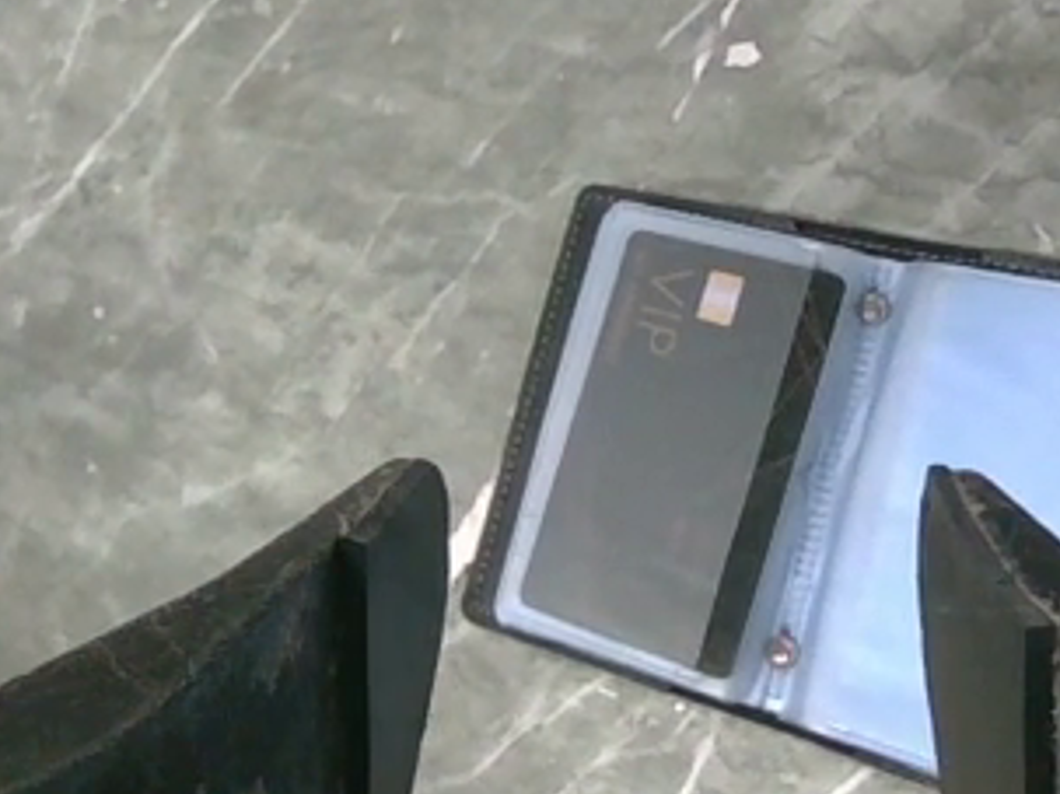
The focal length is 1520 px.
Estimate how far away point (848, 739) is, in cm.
29.6
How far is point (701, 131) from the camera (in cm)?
35.0
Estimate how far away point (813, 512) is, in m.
0.309
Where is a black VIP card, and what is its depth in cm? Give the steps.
Position in the image: (715, 330)
Endpoints: (623, 641), (739, 252)
Apparent size = sqrt((739 - 623)^2 + (641 - 252)^2) = 406 px
Physical size: about 8.6 cm
Distance from the camera = focal length * physical size / apparent size = 1520 * 8.6 / 406 = 32.2 cm
